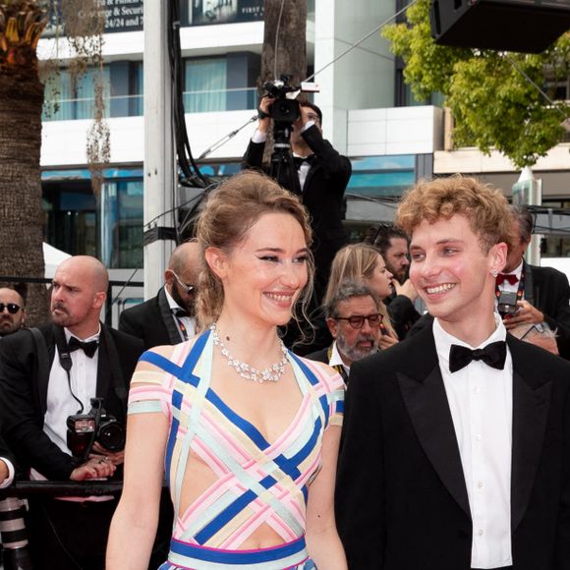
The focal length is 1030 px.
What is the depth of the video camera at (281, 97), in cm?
641.4
